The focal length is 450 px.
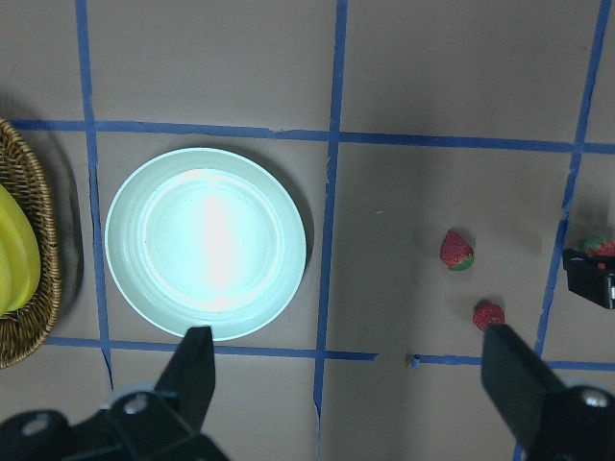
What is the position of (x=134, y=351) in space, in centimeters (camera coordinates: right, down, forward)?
(-20.1, 13.7, 49.7)

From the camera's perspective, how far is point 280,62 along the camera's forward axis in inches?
16.52

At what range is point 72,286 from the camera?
479 mm

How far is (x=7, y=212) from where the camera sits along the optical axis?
1.358 ft

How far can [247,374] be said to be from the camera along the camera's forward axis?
0.503m

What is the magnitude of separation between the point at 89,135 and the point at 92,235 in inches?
4.01

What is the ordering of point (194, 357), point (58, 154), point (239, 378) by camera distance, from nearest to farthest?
point (194, 357) → point (58, 154) → point (239, 378)

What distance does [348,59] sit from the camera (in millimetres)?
418

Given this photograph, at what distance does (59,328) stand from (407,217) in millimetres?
396

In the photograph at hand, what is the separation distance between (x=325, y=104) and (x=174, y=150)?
15.4 cm

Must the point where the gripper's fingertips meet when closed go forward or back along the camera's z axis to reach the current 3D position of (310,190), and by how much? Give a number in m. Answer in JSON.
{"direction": "forward", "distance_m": 0.291}

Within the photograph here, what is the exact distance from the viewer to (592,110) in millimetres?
429

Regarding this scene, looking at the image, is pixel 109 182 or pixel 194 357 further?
pixel 109 182

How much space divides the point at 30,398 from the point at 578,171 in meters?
0.645

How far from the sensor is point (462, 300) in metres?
0.479

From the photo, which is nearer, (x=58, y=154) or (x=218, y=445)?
(x=58, y=154)

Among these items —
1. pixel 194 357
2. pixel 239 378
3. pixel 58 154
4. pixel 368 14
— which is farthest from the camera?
pixel 239 378

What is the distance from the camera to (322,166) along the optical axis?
44.4 cm

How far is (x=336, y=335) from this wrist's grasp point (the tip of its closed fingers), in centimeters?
34.0

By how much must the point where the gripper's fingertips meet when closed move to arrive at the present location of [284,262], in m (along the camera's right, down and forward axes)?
(-0.042, -0.004, 0.297)

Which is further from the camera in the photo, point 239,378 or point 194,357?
point 239,378

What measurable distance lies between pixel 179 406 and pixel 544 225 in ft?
1.445

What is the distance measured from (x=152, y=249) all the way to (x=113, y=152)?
0.103 metres

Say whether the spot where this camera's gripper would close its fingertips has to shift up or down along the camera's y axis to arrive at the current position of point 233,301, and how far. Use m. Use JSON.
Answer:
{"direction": "down", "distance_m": 0.038}

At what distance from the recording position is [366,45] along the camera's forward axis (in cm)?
41.5

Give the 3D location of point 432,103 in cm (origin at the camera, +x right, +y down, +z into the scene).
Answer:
(11.2, -12.0, 42.8)

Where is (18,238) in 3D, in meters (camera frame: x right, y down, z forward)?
(-0.278, 0.009, 0.419)
